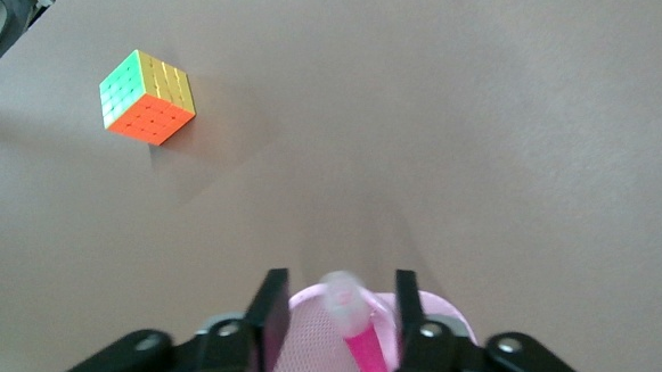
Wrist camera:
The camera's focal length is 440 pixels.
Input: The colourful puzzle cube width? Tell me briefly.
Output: Probably around 9.0 cm.
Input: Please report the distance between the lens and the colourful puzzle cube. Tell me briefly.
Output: The colourful puzzle cube sits about 40.1 cm away.
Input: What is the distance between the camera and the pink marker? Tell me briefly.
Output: Estimated at 21.4 cm.
